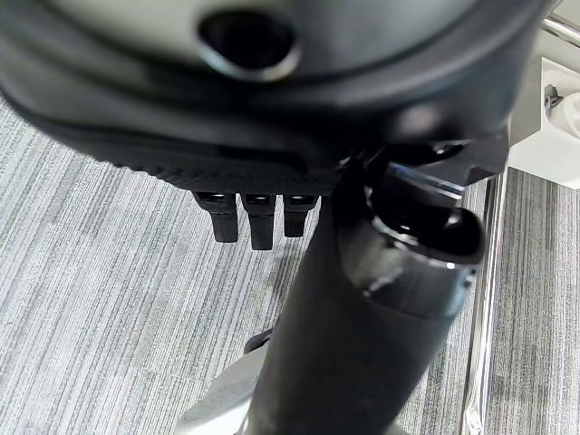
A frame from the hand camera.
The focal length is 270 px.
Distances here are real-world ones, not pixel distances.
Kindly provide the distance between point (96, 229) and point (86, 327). 19.4 centimeters
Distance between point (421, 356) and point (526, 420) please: 83.0 centimeters
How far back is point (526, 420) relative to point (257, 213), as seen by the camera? 46.5 centimeters
